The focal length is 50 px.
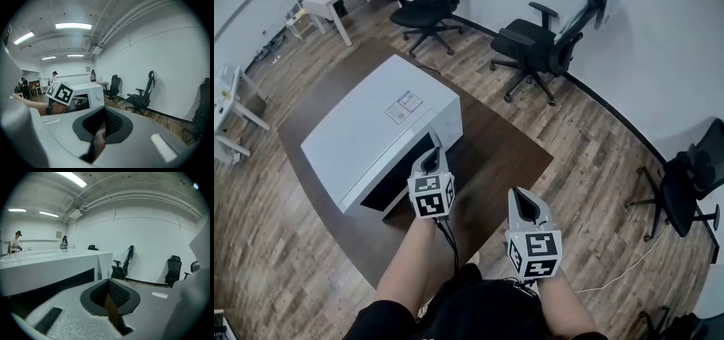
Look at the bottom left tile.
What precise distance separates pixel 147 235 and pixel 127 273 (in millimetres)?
1285

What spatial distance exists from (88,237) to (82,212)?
1543 millimetres

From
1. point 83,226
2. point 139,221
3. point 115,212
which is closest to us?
point 139,221

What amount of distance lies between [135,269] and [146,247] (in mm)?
763

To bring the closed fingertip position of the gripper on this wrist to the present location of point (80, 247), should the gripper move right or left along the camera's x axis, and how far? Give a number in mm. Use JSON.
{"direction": "left", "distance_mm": 1524}

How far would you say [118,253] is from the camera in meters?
1.687

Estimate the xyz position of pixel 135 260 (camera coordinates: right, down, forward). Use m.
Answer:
(0.924, 0.164, 1.432)

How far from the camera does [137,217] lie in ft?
4.045

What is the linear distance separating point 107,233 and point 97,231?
0.490 meters

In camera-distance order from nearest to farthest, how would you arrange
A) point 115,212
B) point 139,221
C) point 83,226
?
1. point 139,221
2. point 115,212
3. point 83,226

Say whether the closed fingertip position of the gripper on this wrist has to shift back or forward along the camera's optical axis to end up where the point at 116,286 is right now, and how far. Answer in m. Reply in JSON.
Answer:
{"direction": "back", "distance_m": 0.036}

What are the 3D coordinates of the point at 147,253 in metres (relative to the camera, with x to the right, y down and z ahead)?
(1.233, -0.051, 1.242)

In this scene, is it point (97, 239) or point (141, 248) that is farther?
point (97, 239)

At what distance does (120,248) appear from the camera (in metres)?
1.627

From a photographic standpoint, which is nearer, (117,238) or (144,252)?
(144,252)

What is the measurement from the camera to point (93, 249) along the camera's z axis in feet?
6.260

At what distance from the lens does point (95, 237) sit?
211.9cm

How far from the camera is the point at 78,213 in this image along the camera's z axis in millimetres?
2039

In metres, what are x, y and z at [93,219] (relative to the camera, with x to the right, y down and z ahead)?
(-0.628, -1.778, 2.107)

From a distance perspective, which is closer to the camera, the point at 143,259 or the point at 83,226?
the point at 143,259

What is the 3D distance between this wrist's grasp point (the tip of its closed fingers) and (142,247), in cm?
164.0

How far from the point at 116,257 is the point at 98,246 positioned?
907 mm

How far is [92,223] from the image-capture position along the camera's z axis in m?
2.159

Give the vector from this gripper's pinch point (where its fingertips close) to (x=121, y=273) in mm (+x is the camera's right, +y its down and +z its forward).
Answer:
(371, 394, 1032)

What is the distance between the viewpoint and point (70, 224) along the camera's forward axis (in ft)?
10.808

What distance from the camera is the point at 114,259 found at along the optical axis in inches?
69.39

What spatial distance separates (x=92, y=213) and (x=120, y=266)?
2.890 metres
